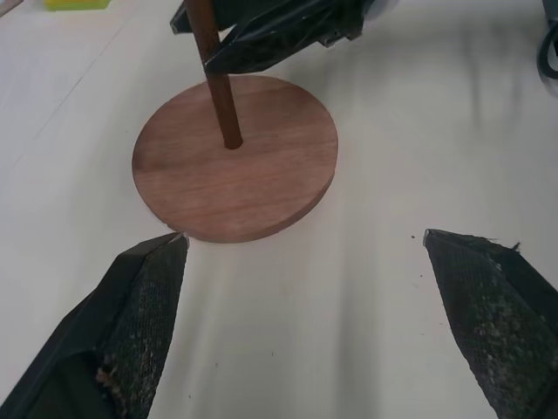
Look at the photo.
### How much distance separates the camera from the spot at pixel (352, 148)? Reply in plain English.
I'd estimate 243mm.

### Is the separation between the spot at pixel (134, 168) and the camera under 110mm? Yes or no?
No.

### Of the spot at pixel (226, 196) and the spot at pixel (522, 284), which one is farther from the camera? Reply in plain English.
It's the spot at pixel (226, 196).

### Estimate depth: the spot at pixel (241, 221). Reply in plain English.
It's 207mm away.

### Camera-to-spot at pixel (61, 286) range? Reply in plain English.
The camera is 209mm from the spot at pixel (61, 286).

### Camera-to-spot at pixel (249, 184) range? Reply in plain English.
About 220mm.

